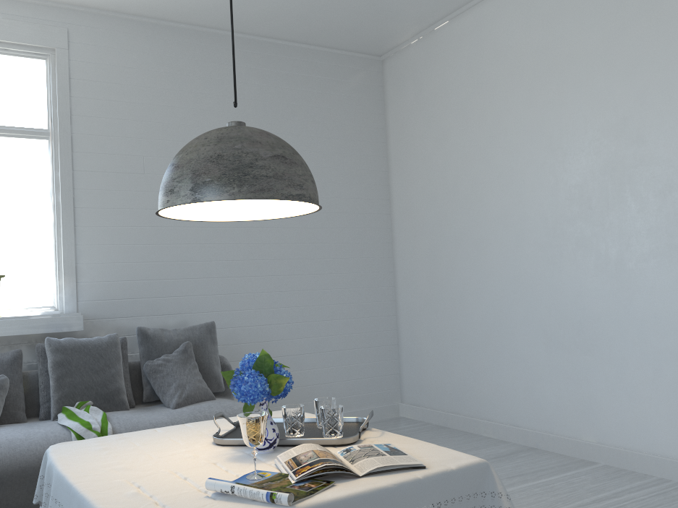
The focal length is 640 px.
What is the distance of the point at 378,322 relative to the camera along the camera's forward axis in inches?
252

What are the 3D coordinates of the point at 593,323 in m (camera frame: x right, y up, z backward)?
(1.78, -0.49, -4.51)

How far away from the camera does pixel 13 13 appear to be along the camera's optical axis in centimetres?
492

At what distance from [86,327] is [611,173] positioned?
404 centimetres

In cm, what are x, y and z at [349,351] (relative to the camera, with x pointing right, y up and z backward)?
(10, -95, -621)

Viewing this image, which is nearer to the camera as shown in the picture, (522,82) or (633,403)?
(633,403)

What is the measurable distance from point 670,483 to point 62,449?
349cm

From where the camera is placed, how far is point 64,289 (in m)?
4.93

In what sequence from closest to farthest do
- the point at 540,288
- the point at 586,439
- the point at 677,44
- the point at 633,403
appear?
1. the point at 677,44
2. the point at 633,403
3. the point at 586,439
4. the point at 540,288

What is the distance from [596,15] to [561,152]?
95 centimetres

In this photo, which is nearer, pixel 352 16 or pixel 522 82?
pixel 522 82

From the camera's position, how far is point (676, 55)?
157 inches

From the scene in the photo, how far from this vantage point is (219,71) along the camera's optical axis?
18.9 feet

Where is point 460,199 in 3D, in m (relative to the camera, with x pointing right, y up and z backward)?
(1.07, 0.48, -5.67)

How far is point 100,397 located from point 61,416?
312 mm

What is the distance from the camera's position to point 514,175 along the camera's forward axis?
5.13 metres

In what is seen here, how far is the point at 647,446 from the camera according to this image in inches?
164

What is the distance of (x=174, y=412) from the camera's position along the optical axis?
428 centimetres

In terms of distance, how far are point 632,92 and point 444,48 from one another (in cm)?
203

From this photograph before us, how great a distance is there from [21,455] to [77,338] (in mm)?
1515

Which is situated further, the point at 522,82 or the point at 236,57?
the point at 236,57

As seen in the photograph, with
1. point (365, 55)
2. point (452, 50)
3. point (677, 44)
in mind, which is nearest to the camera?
point (677, 44)

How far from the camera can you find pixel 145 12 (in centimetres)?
533
